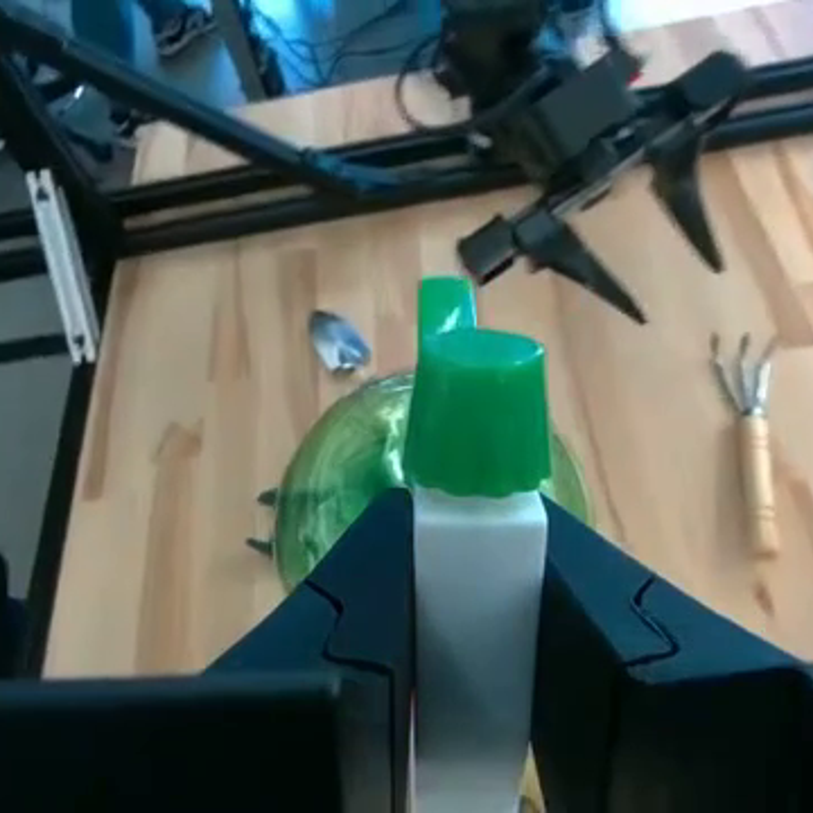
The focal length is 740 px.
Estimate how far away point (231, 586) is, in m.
0.48
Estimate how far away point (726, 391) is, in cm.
49.0
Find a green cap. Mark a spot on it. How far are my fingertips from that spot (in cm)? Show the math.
Where the fingertips would meet: at (472, 524), depth: about 10.9 cm
Green cap: at (477, 441), depth: about 8.2 cm
Forward = object depth - fingertip depth = 8.2 - 10.9 = -2.7 cm
Right of the fingertips: about -0.2 cm
Down from the fingertips: about -1.4 cm
Straight-line distance = sqrt(forward^2 + right^2 + down^2) = sqrt((-2.7)^2 + (-0.2)^2 + (-1.4)^2) = 3.0 cm
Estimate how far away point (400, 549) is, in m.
0.08
